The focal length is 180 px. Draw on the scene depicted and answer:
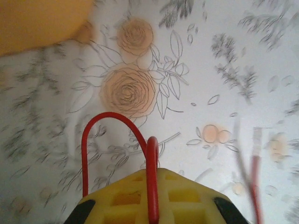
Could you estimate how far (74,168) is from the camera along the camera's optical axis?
0.409 feet

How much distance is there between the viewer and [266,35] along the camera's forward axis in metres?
0.133

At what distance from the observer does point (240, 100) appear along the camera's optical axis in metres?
0.129

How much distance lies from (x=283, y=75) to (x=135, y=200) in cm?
13.3

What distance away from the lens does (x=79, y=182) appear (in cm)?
12.4

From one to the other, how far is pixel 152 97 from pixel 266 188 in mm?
101

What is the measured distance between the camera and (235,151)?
0.127m

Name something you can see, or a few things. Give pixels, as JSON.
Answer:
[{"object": "red cable", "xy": [152, 156]}]

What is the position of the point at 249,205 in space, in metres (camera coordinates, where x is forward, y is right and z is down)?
(0.124, 0.068, 0.064)

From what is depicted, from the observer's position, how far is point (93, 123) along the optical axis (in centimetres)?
12.7

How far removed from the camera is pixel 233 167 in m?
0.126

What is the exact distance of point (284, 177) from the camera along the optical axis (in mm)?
126

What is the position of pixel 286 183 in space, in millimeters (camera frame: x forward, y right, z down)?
(125, 94, 50)

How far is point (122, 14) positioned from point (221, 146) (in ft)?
0.389

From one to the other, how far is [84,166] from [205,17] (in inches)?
5.42
